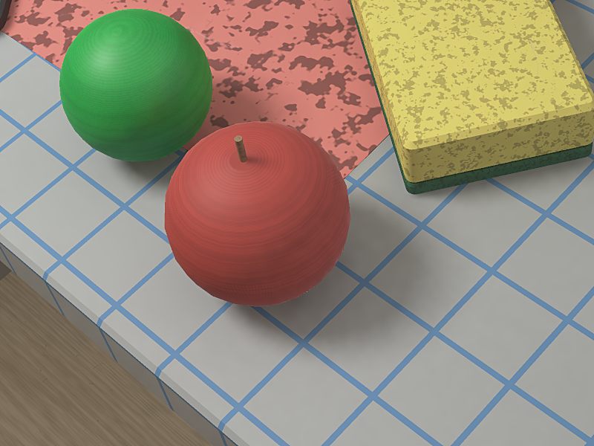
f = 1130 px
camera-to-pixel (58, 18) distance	495 millimeters
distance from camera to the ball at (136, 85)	396 millimeters
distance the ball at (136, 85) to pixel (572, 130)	154 millimeters
